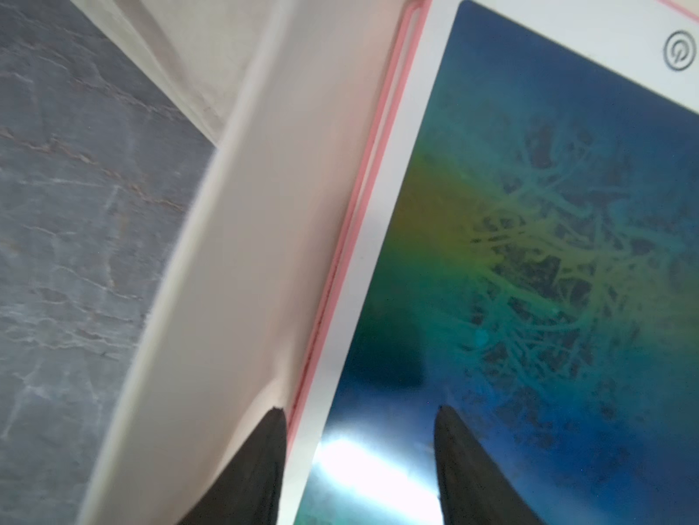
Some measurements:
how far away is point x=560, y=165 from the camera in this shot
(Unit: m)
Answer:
about 0.104 meters
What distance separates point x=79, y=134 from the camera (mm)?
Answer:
about 104 millimeters
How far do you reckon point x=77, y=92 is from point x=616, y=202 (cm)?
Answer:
about 19.6 centimeters
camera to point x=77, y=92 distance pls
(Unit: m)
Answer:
about 0.103 meters
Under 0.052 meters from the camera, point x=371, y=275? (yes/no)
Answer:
no
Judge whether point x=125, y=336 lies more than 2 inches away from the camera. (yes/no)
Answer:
yes
